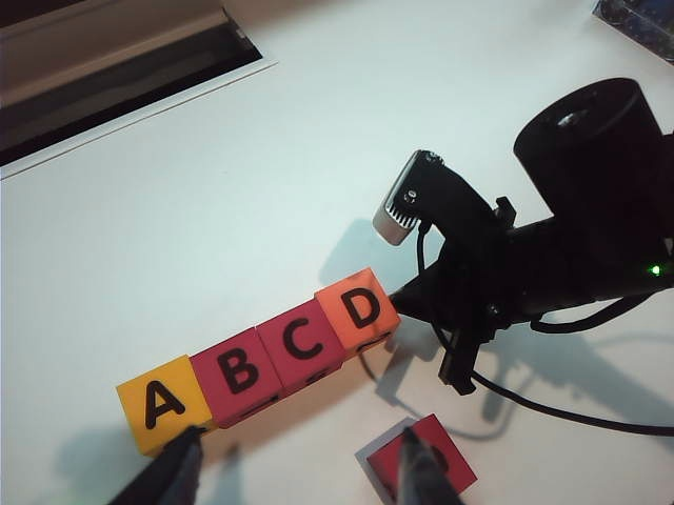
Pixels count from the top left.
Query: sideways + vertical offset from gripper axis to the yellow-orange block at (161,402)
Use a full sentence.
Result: Aligning the claw with the yellow-orange block at (161,402) in the gripper's frame takes 0.118 m to the left and 0.168 m down.
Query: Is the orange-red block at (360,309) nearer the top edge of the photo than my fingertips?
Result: Yes.
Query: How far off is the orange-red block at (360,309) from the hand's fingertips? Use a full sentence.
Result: Right now, the orange-red block at (360,309) is 0.273 m from the gripper tips.
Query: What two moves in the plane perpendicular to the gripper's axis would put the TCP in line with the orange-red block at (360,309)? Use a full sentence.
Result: The alignment correction needed for the orange-red block at (360,309) in the gripper frame is 0.018 m to the right and 0.136 m down.
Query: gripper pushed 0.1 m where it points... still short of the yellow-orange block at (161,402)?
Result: yes
